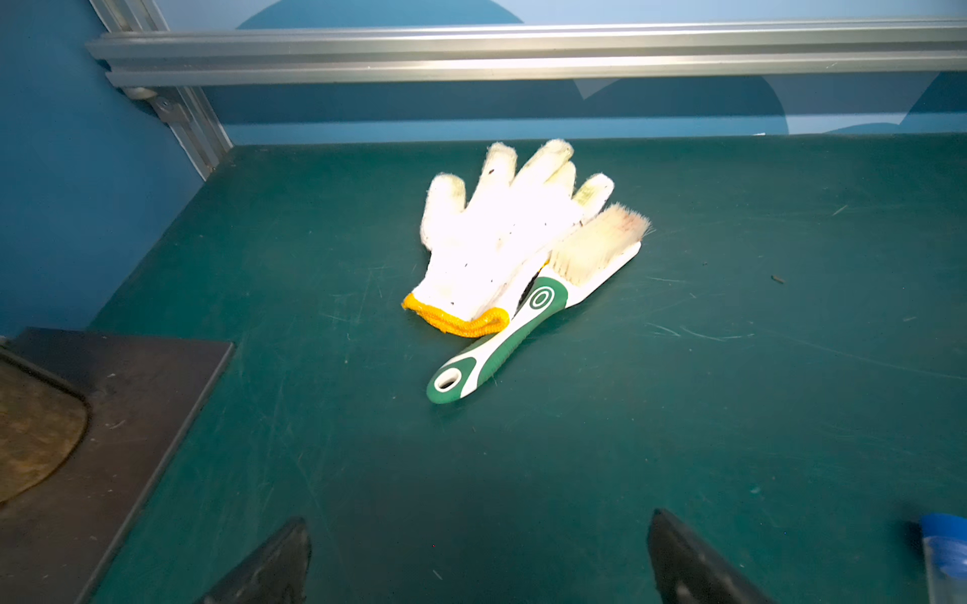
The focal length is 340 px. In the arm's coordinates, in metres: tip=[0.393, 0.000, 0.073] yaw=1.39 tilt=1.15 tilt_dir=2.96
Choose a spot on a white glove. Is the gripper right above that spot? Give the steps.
White glove: at (497, 235)
Going straight down, the gripper lands at: (479, 543)
Gap right in the picture ≈ 0.013 m
Gap up in the picture ≈ 0.162 m
Picture right, in the arm's axes = (cos(yaw), sin(yaw)) = (cos(1.39), sin(1.39)) = (0.180, 0.984)
Picture up, in the arm's axes = (-sin(yaw), cos(yaw)) = (-0.984, 0.180)
Move = gap right * picture right + gap up * picture up = 0.013 * (0.180, 0.984) + 0.162 * (-0.984, 0.180) = (-0.157, 0.042) m
Target = tip + move = (0.393, 0.000) + (-0.157, 0.042) = (0.236, 0.042) m
Length of the move = sqrt((-0.157)^2 + 0.042^2) = 0.163 m
Lined up (within 0.02 m)? 0.163 >= 0.02, so no
